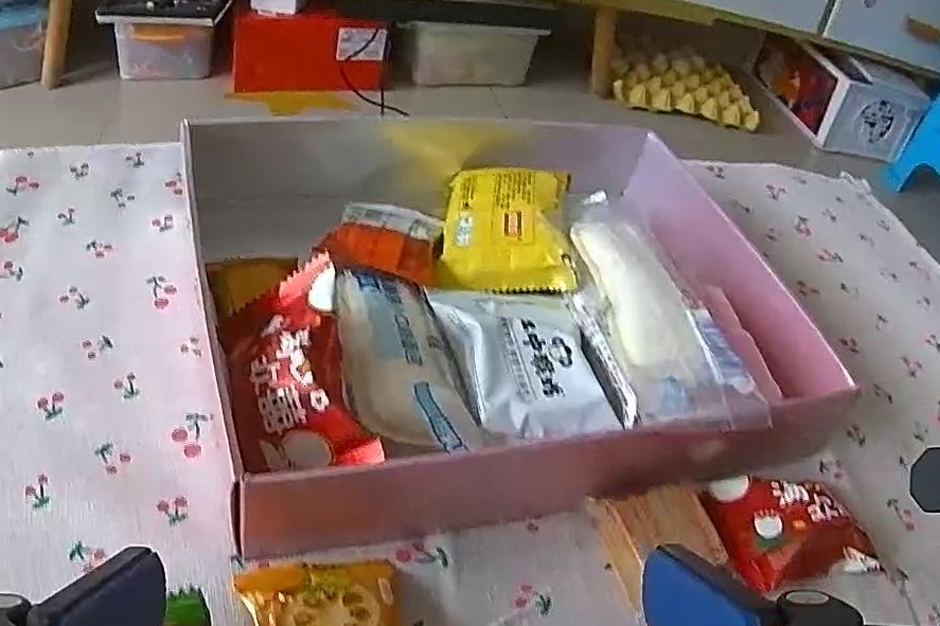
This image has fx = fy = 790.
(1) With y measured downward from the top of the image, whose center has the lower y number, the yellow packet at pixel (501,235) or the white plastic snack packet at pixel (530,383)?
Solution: the yellow packet
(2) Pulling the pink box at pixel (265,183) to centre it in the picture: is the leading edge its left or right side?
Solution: right
